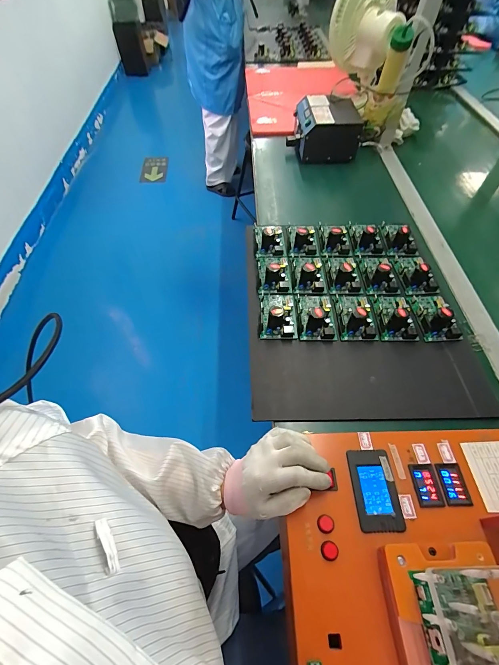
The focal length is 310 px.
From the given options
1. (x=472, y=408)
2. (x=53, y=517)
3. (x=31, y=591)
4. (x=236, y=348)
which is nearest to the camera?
(x=31, y=591)

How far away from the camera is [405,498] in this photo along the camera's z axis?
1.097ft

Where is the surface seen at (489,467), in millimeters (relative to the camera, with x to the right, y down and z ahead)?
(293, 170, 358)

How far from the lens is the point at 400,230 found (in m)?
0.746

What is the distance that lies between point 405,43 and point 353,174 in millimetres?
296

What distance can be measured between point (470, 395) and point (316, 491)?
0.361m

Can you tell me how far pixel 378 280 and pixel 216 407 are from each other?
2164 mm

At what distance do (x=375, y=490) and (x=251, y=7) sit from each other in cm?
280.1

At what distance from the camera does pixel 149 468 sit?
0.369 m

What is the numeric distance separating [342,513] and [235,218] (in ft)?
7.437

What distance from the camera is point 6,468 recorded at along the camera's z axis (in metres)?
0.189

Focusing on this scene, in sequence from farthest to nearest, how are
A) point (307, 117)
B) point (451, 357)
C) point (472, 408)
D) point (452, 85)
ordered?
point (452, 85) > point (307, 117) > point (451, 357) > point (472, 408)

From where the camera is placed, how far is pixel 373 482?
1.132 feet

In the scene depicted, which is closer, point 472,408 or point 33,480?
point 33,480

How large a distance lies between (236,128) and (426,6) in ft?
5.602

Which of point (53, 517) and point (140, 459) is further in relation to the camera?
point (140, 459)

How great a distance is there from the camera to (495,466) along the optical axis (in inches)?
14.13

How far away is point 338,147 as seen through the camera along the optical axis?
1031 mm

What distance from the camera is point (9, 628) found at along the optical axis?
4.67 inches

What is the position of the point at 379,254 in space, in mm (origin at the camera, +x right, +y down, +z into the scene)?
(305, -170, 752)

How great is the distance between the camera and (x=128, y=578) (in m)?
0.194

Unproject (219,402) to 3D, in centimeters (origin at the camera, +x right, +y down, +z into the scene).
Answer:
(-27.0, 65.6, 263.3)

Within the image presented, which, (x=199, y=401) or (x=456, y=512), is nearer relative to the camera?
(x=456, y=512)
